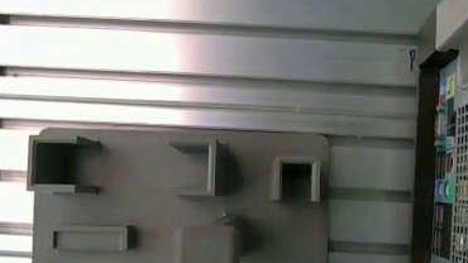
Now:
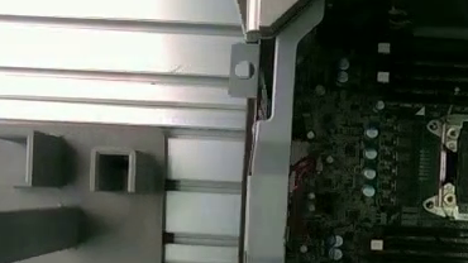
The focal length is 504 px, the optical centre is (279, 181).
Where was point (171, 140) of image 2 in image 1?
[334, 148]
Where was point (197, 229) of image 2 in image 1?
[360, 237]
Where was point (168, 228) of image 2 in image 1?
[333, 236]
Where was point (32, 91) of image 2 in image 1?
[191, 98]
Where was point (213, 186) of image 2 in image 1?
[375, 194]
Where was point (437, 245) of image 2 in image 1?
out of view
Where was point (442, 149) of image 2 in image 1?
out of view
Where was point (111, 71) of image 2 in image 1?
[272, 78]
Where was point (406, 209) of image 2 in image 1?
out of view
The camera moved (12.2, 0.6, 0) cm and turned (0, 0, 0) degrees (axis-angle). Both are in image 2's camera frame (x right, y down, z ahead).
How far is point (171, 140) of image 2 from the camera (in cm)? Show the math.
In image 1: (334, 148)
Lens distortion: small
Without the rotation = (334, 148) rotated by (0, 0, 0) degrees = (334, 148)
Parallax in x = 334 - 171 = 163 px
Pixels from centre = 334 - 279 = 55 px
Depth = (focal length * move right - pixels from centre * move ahead) / parallax = (504 * 12.2 - 55 * 0) / 163 = (6148.8 - 0) / 163 = 6148.8 / 163 = 37.7 cm
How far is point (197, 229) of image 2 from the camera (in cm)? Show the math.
In image 1: (360, 237)
Lens distortion: small
Without the rotation = (360, 237) rotated by (0, 0, 0) degrees = (360, 237)
Parallax in x = 360 - 197 = 163 px
Pixels from centre = 360 - 279 = 81 px
Depth = (focal length * move right - pixels from centre * move ahead) / parallax = (504 * 12.2 - 81 * 0) / 163 = (6148.8 - 0) / 163 = 6148.8 / 163 = 37.7 cm
